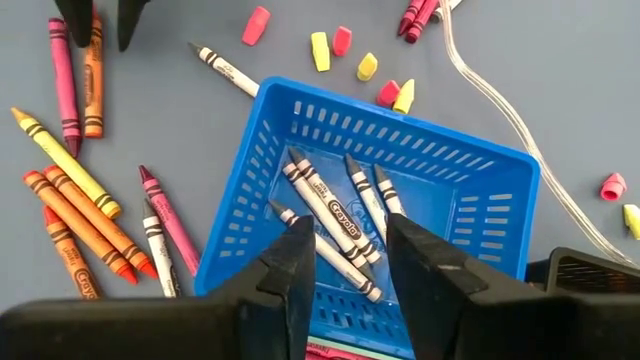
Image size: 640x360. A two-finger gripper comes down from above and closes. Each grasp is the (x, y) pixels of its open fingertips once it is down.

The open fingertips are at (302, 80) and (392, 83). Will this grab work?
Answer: No

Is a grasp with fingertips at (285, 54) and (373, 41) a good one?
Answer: Yes

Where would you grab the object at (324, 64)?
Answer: [[284, 47], [372, 48]]

